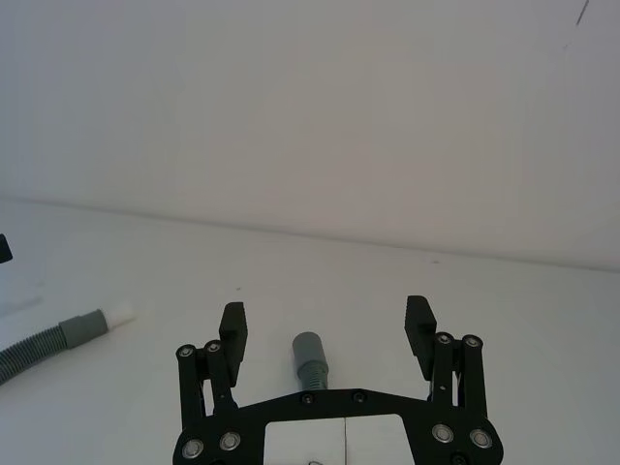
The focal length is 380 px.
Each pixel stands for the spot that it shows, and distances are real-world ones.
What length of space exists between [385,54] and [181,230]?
397 mm

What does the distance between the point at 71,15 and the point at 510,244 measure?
0.72 meters

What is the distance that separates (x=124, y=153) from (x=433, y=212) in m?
0.51

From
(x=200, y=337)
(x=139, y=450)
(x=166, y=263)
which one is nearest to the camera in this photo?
(x=139, y=450)

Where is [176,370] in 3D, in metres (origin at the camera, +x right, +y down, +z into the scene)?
(-0.136, 0.139, 0.380)

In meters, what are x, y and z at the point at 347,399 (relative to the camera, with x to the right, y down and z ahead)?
(0.011, 0.053, 0.120)

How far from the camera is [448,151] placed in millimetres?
538

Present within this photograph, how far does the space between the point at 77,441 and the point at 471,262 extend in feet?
1.71

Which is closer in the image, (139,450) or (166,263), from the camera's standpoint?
(139,450)

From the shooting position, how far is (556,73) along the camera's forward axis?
18.61 inches

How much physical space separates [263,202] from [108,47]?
31.4cm

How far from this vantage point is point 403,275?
1.754 ft

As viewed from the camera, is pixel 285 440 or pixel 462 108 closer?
pixel 285 440

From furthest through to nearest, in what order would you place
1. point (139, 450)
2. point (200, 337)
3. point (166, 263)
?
1. point (166, 263)
2. point (200, 337)
3. point (139, 450)

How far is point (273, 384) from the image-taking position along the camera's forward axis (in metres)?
0.37

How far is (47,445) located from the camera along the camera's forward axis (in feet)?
1.01

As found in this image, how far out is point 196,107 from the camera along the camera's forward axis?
56.5 cm

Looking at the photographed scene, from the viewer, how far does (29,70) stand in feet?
1.87

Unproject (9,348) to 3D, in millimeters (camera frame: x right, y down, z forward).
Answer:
(-290, 111, 361)

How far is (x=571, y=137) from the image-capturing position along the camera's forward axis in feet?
1.66

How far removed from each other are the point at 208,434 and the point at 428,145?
0.50 meters

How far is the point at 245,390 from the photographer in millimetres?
357

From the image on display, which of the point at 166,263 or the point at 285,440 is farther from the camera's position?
the point at 166,263
